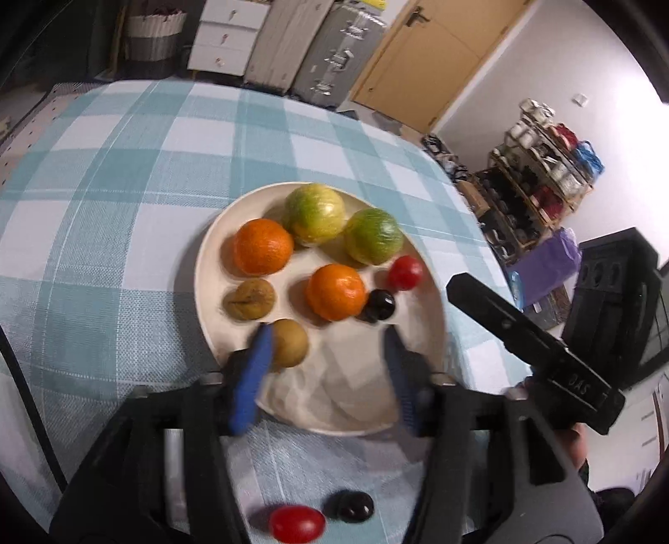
Judging by depth only, is the spot @ (250,298) nearer to the viewer than the spot at pixel (402,196)?

Yes

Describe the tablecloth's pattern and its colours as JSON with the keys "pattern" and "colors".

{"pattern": "checkered", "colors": ["teal", "white"]}

Distance between the spot @ (250,298) and the cream plate @ (359,401) please
Round it. Don't use digits.

Eleven centimetres

Is the spot at pixel (295,341) further away from the camera than the cream plate @ (359,401)?

No

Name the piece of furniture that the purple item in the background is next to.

the shoe rack

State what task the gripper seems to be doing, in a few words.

sorting fruit onto a plate

